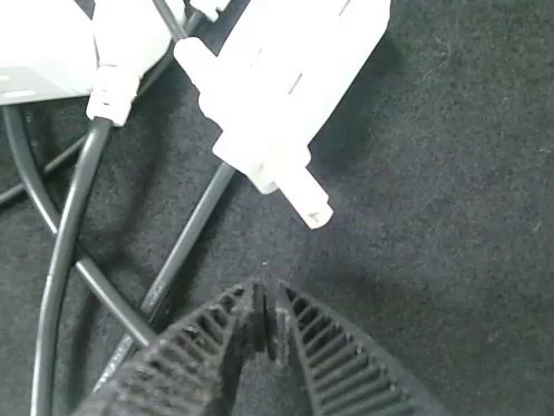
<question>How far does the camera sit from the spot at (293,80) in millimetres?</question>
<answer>~120 millimetres.</answer>
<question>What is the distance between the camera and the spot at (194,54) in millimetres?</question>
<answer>~122 millimetres.</answer>
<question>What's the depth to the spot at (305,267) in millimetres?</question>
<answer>~135 millimetres.</answer>
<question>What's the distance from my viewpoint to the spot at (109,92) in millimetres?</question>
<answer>~129 millimetres.</answer>
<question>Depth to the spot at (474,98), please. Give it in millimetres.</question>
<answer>~135 millimetres.</answer>
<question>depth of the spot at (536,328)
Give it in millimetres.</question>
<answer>~127 millimetres.</answer>
